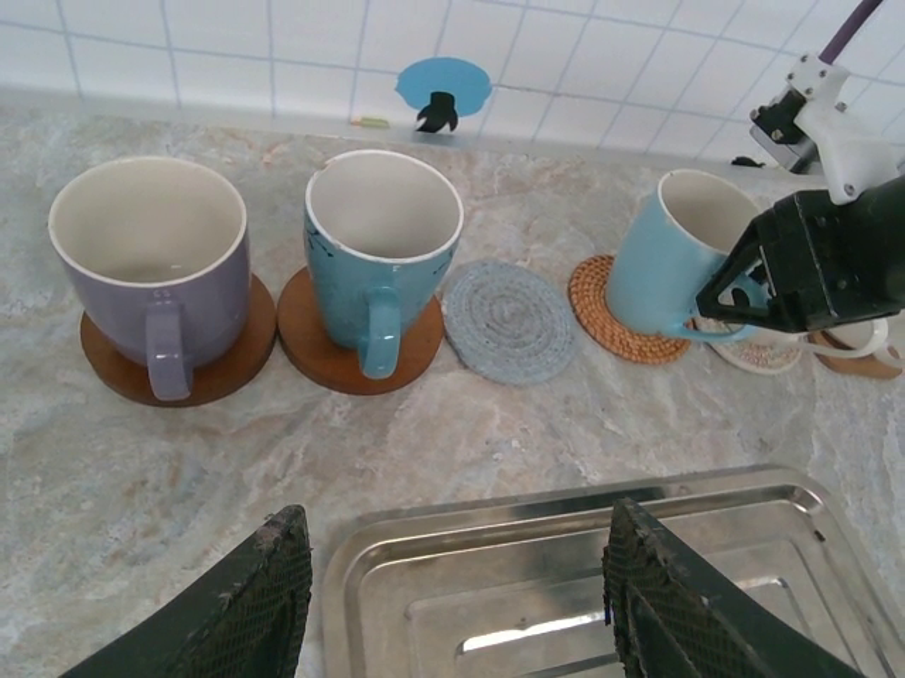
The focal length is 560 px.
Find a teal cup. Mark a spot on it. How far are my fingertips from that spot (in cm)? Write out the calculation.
Where the fingertips would meet: at (458, 532), depth ≈ 9.6 cm
Teal cup: at (379, 240), depth ≈ 34.0 cm
Ahead = object depth - fingertip depth = 34.0 - 9.6 = 24.4 cm
Right of the fingertips ≈ -4.5 cm
Down from the fingertips ≈ -9.5 cm
Total distance = √(ahead² + right² + down²) = √(24.4² + (-4.5)² + (-9.5)²) = 26.6 cm
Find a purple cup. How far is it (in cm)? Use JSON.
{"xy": [149, 254], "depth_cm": 32.5}
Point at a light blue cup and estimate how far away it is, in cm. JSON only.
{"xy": [666, 254], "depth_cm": 35.8}
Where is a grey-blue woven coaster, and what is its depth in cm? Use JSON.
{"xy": [506, 322], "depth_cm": 40.3}
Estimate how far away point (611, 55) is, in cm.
51.9
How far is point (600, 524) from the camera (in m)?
0.337
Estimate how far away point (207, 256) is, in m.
0.326
